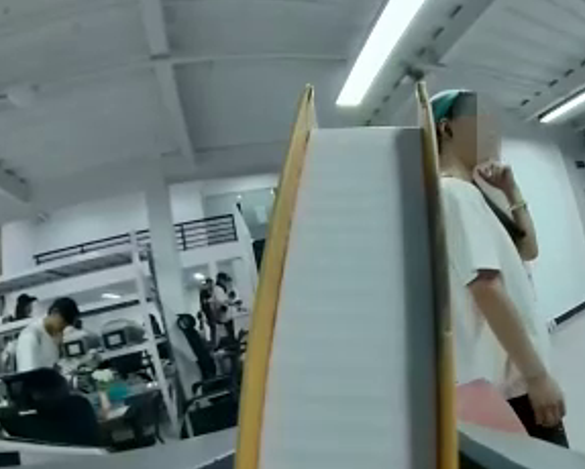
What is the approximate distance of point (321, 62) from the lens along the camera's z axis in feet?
7.549

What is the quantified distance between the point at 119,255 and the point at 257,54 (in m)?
1.963

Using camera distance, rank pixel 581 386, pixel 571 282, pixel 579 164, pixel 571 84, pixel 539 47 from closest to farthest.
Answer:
1. pixel 581 386
2. pixel 539 47
3. pixel 571 84
4. pixel 571 282
5. pixel 579 164

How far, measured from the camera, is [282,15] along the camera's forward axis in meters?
1.817

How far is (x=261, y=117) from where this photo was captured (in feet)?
9.639

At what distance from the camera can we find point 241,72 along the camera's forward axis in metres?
2.297

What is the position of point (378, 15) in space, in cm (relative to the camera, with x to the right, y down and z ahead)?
(40.1, -120.0, 145.0)

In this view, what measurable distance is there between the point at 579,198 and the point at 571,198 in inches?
8.75

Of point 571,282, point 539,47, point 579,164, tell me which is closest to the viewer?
point 539,47

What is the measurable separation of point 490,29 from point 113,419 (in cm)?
389.6

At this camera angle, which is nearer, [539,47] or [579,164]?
[539,47]

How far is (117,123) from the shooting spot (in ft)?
8.274

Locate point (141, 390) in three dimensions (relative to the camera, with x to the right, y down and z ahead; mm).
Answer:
(-1324, 1262, 2390)

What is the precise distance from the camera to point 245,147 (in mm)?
3382

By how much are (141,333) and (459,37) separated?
348.0 cm

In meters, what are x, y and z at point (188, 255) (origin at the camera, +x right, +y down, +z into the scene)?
(-1.616, 0.314, 4.832)

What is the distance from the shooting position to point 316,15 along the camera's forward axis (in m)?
1.839

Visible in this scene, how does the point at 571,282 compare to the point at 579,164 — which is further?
the point at 579,164

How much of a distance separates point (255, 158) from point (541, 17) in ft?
9.946

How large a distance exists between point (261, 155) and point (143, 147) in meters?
1.198

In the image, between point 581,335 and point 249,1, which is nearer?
point 249,1

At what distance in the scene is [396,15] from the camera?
1423mm

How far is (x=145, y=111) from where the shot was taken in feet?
8.107
